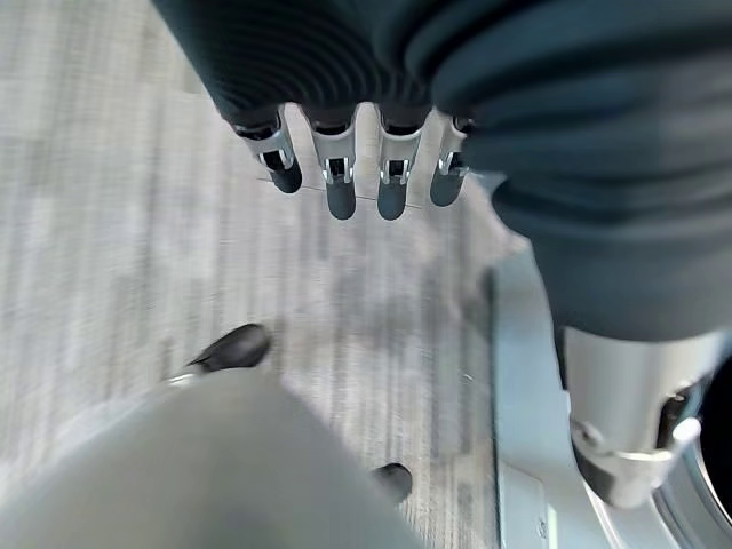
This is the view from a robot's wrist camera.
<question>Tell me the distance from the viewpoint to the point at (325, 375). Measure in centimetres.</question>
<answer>56.6 cm.</answer>
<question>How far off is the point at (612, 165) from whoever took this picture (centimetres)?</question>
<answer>5.0 cm.</answer>
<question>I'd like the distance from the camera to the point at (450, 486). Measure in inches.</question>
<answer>23.8 in.</answer>
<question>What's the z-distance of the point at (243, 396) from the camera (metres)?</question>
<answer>0.165 m.</answer>
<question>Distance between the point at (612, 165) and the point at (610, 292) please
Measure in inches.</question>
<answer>0.8 in.</answer>
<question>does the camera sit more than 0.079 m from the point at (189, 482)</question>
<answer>Yes.</answer>
